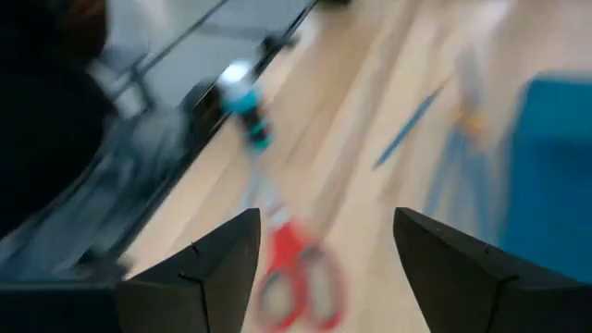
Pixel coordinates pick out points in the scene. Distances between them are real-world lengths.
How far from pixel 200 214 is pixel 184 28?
2460mm

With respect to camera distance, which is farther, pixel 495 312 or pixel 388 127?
pixel 388 127

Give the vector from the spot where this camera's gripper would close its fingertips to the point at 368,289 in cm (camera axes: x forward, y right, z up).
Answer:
(13.7, 4.8, -8.3)

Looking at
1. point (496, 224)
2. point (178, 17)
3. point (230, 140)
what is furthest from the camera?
point (178, 17)

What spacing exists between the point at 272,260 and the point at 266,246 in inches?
0.64

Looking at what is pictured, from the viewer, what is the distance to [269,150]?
357 millimetres

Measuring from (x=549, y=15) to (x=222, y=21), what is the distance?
7.528 ft

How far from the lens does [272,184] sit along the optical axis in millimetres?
326

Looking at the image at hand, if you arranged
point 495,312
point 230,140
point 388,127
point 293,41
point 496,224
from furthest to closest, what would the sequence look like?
point 293,41 → point 230,140 → point 388,127 → point 496,224 → point 495,312

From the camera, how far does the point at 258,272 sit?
0.883ft

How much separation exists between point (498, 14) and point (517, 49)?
92mm

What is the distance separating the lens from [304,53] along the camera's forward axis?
0.47 m

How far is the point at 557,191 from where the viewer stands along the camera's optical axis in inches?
10.62

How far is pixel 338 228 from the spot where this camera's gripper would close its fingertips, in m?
0.18

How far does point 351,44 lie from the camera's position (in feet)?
1.51

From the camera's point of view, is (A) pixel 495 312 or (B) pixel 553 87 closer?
(A) pixel 495 312

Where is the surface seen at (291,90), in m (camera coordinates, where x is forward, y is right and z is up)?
(0.417, -0.008, 0.107)

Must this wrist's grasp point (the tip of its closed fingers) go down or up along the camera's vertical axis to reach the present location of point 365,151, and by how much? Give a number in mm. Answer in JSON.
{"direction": "up", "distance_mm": 36}

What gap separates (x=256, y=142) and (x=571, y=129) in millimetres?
318

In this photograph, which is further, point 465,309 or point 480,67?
point 480,67

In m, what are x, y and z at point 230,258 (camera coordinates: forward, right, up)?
(0.073, -0.016, -0.022)

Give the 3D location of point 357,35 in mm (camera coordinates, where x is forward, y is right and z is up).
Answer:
(474, 96, 209)

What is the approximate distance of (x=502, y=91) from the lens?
0.35 meters

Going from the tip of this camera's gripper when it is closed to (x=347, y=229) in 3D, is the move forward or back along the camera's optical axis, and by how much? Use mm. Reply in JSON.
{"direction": "forward", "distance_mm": 172}

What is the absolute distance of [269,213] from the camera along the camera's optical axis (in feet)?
1.00

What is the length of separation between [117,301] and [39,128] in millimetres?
630

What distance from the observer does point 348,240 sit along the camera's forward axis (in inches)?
10.80
